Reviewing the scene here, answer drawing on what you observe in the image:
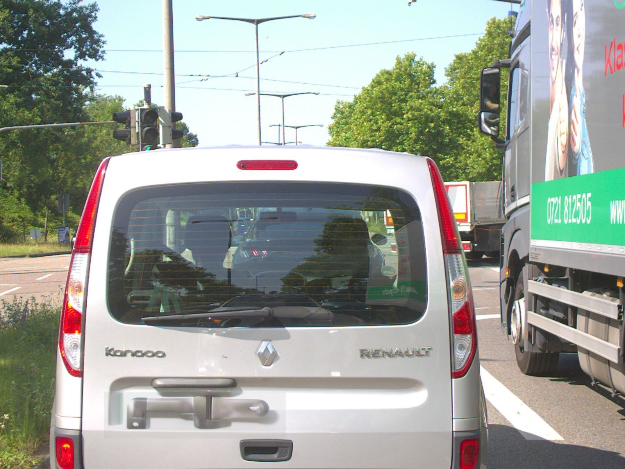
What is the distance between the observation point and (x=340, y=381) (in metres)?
4.98

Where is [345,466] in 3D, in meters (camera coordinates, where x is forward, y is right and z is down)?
(4.97, 0.12, 0.85)

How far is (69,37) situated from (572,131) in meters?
65.4

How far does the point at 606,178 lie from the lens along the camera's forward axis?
9052 mm

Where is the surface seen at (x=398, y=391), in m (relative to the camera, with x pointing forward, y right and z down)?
(5.04, 0.32, 0.58)

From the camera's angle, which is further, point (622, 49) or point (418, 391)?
point (622, 49)

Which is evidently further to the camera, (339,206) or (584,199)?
(584,199)

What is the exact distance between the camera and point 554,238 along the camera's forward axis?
10894 mm

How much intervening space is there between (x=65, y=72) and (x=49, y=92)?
2370mm

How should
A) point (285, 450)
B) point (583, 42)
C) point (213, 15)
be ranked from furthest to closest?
point (213, 15), point (583, 42), point (285, 450)

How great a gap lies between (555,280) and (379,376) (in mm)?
7157

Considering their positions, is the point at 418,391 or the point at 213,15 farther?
the point at 213,15

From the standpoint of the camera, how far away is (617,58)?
879 centimetres

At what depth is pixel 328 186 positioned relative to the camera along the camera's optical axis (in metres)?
5.03

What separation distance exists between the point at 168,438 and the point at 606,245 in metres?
4.64

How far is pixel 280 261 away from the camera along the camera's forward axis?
16.2ft

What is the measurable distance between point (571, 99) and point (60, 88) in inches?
2548

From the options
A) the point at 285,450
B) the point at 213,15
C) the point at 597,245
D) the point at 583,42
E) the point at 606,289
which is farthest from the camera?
the point at 213,15

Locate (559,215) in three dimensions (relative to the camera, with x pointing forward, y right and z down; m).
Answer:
(10.78, 1.99, -0.15)

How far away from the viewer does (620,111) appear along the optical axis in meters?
8.67

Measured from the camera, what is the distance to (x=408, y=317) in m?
5.06

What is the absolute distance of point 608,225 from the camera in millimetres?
8949

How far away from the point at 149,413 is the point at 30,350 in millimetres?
7541
